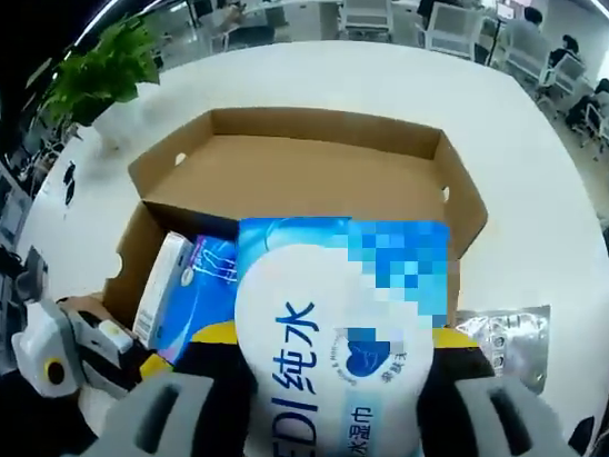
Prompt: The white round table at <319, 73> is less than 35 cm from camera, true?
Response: nope

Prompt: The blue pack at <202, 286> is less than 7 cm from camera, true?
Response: nope

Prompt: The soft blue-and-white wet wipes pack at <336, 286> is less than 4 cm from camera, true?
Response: nope

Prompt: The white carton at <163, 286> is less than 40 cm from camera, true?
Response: yep

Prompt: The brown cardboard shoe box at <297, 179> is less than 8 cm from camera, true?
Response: nope

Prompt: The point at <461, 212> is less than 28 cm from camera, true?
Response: yep

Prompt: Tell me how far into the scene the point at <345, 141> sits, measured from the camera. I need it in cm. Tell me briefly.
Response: Approximately 25 cm.

